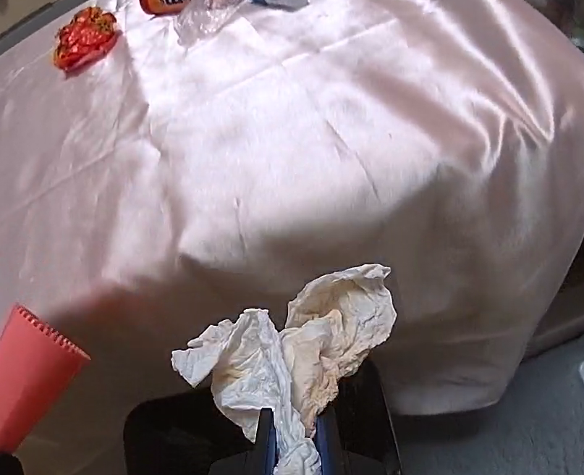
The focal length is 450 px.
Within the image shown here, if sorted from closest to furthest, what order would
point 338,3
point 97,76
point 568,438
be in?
1. point 338,3
2. point 97,76
3. point 568,438

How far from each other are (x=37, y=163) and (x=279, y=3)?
0.198m

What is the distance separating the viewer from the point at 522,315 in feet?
0.796

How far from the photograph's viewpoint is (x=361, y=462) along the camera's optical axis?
0.295 ft

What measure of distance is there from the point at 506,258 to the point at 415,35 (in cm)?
13.2

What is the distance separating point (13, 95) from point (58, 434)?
0.324 meters

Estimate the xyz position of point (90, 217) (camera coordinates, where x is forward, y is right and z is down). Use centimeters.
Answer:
(20.4, -9.8, -1.3)

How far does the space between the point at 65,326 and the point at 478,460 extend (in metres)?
0.443

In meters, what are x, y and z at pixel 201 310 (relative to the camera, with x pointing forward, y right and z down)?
(0.193, -0.040, 0.032)

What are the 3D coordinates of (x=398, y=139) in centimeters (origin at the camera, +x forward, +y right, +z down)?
(18.0, 4.4, -4.2)

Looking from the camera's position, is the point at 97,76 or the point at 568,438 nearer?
the point at 97,76

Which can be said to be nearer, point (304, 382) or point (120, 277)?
point (304, 382)

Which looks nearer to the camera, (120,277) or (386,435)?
(120,277)

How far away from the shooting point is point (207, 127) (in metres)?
0.220

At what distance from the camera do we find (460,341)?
266 millimetres

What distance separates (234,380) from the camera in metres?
0.128

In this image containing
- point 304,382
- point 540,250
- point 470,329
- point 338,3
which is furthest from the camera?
point 338,3

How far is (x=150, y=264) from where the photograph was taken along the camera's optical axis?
17.5 cm

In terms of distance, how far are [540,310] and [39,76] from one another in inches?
18.49

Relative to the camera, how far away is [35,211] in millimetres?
225

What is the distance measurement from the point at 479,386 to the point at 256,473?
0.294 m

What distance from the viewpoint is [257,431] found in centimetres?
10.2

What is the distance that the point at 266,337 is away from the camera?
0.420 feet
